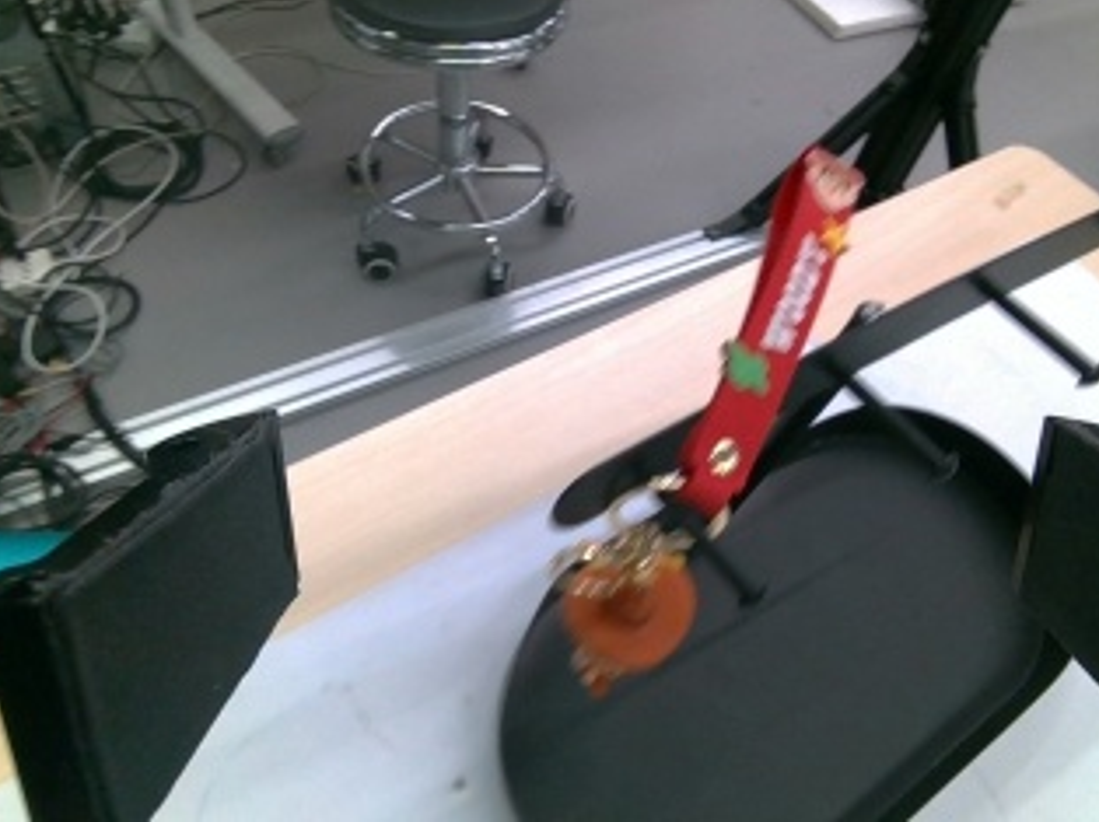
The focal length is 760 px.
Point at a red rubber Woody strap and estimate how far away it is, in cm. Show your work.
Position in the image: (810, 204)
Edges: (702, 513), (834, 159)
Size in pixels = √((834 − 702)² + (513 − 159)²) = 378 px
Real size ≈ 9.3 cm
Distance from the camera = focal length × real size ÷ size in pixels = 760 × 9.3 ÷ 378 = 18.7 cm
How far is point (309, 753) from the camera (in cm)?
30.3
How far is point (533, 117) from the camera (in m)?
1.566
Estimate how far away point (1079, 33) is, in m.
2.055
